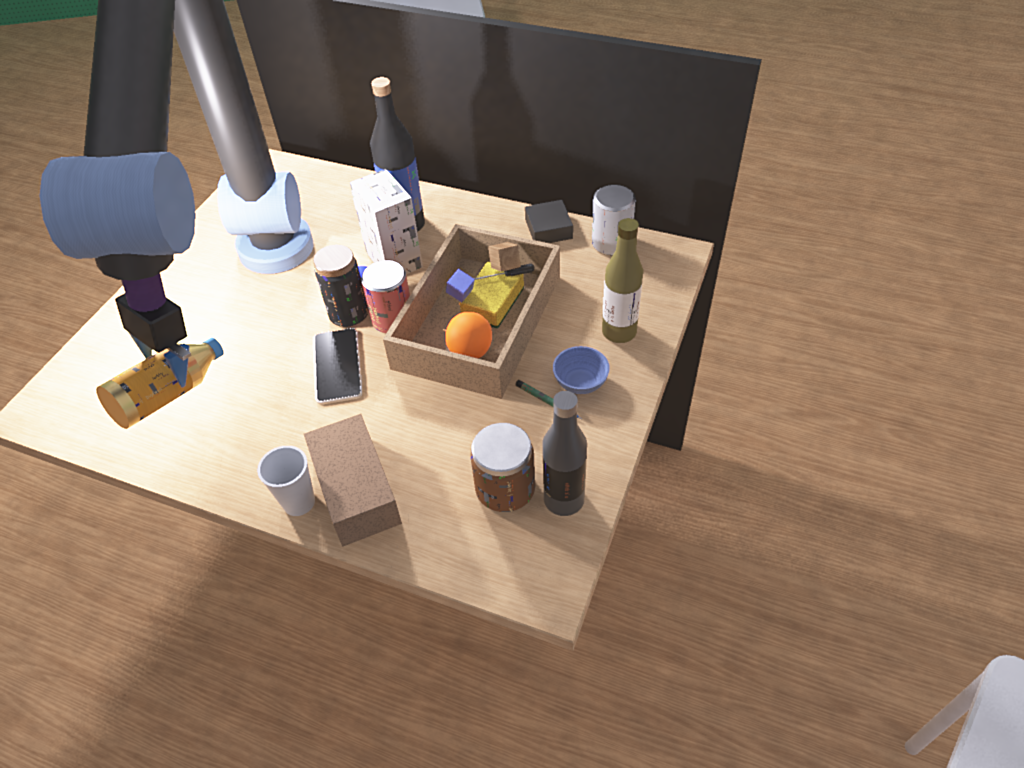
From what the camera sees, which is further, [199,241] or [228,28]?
[199,241]

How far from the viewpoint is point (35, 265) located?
278.6 centimetres

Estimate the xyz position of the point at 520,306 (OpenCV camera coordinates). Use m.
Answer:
(0.015, -0.137, 1.447)

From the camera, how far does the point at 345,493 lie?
1.141 metres

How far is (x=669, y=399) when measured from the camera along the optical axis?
2.050 meters

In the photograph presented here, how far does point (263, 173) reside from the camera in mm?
1413

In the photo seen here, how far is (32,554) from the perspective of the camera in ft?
6.803

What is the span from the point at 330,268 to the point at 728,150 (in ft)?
2.425

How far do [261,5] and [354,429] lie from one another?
3.122 feet

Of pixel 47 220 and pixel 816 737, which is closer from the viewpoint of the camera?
pixel 47 220

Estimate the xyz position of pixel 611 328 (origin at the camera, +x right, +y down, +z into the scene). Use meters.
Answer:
(0.166, -0.093, 1.365)

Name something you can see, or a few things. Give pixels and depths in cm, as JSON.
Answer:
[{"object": "box", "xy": [352, 480], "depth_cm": 115.4}]

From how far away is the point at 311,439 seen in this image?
120.3 cm

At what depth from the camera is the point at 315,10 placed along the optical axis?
158.3 cm

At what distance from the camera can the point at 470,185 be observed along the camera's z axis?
1.768 m

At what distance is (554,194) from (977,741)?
4.002 feet

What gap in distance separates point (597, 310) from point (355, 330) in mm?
424

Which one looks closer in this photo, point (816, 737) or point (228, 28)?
point (228, 28)
